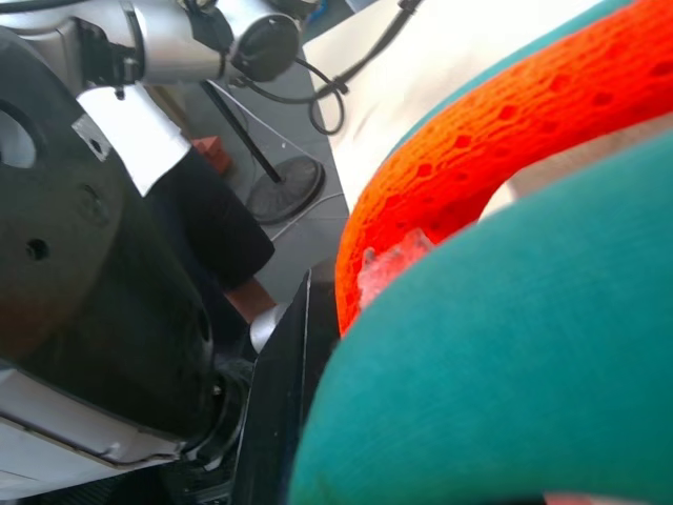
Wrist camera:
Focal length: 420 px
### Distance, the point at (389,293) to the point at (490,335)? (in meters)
~0.015 m.

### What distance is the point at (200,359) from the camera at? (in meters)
~0.312 m.

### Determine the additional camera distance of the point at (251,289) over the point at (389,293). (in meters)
~0.886 m.

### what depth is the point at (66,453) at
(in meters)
~0.202 m.

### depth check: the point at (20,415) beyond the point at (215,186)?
Nope.

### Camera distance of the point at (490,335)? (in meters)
~0.050 m.

